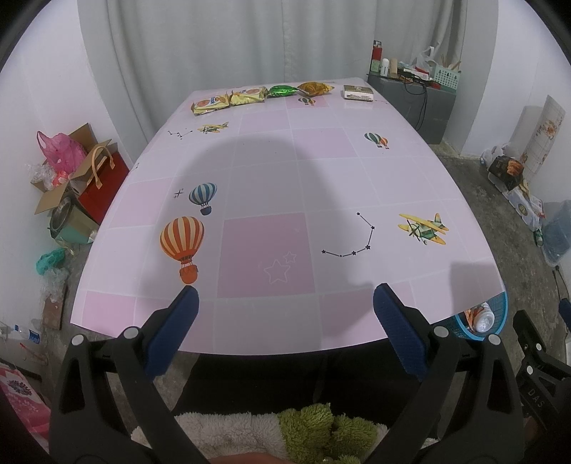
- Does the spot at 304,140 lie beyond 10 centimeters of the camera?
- yes
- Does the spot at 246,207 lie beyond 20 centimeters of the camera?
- yes
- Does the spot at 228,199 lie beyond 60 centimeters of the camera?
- no
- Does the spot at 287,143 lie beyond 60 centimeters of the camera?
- no
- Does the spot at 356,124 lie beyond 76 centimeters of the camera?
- no
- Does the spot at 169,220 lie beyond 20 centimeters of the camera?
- yes
